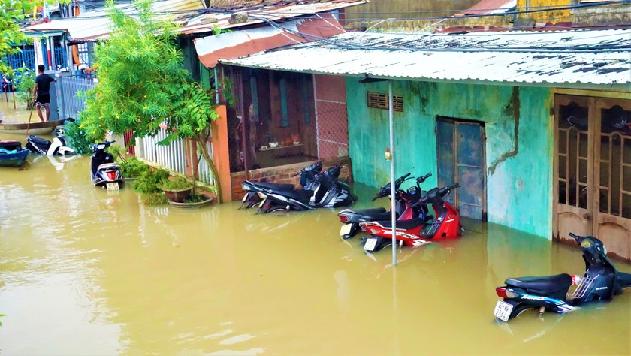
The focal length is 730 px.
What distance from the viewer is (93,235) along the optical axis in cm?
1088

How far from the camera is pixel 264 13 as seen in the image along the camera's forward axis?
13492 mm

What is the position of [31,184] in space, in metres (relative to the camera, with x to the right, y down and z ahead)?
(-5.69, 0.13, 14.63)

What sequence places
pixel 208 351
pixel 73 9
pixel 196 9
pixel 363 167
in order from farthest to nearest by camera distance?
pixel 73 9
pixel 196 9
pixel 363 167
pixel 208 351

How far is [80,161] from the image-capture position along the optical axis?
1683cm

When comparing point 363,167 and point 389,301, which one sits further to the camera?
point 363,167

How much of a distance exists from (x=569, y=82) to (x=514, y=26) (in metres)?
5.07

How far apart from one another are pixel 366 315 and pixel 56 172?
10.4 m

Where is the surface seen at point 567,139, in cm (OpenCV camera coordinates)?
(309, -47, 895)

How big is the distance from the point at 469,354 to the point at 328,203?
18.8 ft

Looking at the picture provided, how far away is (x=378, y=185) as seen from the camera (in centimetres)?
1277

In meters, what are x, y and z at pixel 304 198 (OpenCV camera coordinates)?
(-0.18, 0.33, 11.78)

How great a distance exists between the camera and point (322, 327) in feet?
23.5

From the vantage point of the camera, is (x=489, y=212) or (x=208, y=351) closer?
(x=208, y=351)

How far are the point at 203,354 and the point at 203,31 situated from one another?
258 inches

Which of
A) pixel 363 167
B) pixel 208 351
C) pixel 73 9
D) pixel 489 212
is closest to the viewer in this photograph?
pixel 208 351

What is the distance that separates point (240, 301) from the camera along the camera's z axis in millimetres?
7980

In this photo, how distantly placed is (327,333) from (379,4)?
8859 millimetres

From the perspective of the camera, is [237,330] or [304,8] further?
[304,8]

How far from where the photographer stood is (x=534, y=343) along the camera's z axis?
6543mm

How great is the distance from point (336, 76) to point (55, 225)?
5.46 m

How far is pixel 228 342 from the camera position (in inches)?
273

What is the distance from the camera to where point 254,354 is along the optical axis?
6.66 m
